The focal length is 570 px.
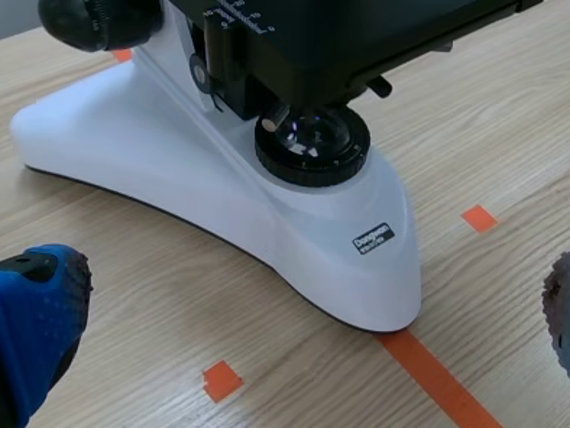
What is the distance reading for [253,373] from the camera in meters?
0.31

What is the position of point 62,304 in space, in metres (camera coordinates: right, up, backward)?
(-0.040, -0.016, -0.101)

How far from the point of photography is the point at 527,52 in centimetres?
54.3

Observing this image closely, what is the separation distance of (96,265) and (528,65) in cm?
41.4

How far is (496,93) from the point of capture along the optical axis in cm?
50.0

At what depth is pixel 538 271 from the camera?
37.4 centimetres

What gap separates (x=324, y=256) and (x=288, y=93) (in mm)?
112

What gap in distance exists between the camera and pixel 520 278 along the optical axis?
369mm

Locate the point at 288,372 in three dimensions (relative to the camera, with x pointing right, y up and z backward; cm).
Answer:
(0.2, -9.0, -31.5)

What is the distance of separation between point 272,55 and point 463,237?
22.7cm

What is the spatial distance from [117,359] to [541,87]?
0.42m

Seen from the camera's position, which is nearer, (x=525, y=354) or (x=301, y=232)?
(x=301, y=232)

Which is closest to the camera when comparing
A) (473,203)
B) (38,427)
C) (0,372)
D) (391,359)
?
(0,372)

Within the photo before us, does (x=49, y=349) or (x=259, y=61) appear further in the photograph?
(x=259, y=61)

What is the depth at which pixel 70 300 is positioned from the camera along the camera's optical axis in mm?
103

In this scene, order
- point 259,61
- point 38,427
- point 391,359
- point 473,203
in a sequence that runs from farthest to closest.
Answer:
point 473,203 → point 391,359 → point 38,427 → point 259,61

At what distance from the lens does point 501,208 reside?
0.41 metres

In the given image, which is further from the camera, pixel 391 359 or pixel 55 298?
pixel 391 359

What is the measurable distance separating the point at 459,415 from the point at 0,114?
39.6 cm

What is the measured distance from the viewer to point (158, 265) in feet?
1.18

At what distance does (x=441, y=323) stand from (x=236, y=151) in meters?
0.16

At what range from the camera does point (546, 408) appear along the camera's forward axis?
310 mm

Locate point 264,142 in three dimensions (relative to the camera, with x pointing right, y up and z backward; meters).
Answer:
(-0.012, 0.039, -0.317)
